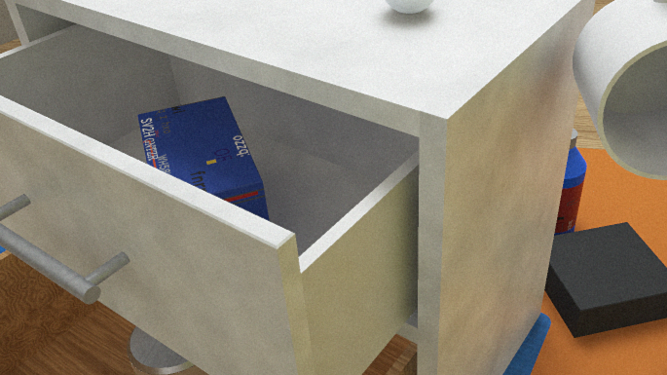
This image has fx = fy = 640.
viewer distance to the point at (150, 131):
48.9 centimetres
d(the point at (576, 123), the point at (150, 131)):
209.2 centimetres
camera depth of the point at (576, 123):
229.6 centimetres
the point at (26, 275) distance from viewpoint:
60.7 centimetres
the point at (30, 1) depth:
51.6 centimetres
